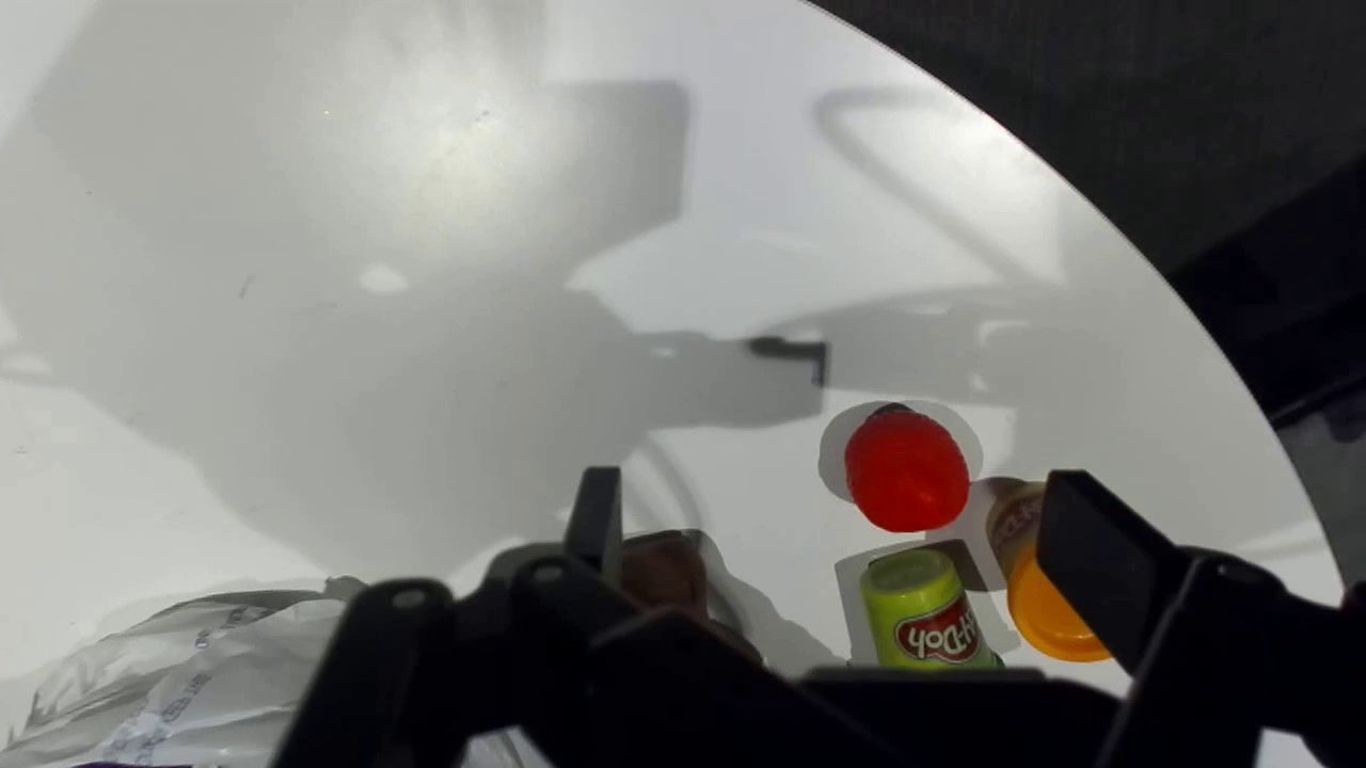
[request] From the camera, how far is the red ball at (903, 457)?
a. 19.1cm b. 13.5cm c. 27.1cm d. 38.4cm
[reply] c. 27.1cm
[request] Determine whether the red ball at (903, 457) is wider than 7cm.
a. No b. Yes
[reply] a. No
